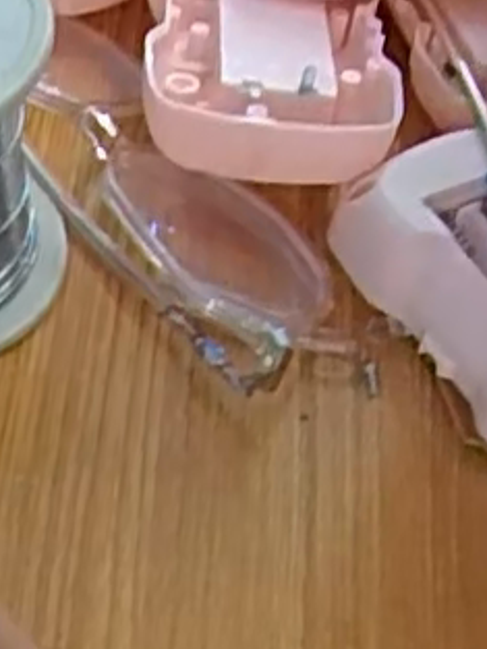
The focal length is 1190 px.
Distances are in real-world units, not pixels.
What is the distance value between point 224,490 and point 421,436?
0.139 feet

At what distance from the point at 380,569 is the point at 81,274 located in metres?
0.09

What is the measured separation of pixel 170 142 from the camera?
25.5 centimetres

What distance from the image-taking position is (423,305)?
0.25 meters

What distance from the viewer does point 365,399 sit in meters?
0.25

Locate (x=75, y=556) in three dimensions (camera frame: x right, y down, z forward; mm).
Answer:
(-32, 44, 224)

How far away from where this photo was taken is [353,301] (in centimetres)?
26.3

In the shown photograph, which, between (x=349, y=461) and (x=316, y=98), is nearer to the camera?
(x=349, y=461)

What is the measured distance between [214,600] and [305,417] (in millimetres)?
46

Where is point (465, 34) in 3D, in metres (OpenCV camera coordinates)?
(0.053, -0.069, 0.307)

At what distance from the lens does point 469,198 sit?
264 mm

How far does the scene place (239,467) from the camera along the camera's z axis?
0.787ft

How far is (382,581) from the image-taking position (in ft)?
0.74

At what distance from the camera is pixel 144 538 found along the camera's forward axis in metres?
0.23

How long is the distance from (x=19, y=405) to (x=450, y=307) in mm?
90

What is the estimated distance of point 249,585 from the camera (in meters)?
0.22

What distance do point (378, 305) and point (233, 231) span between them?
0.116 ft

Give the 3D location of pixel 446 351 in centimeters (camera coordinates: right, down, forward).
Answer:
(4.1, 0.6, 24.8)

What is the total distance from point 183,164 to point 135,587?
92 millimetres
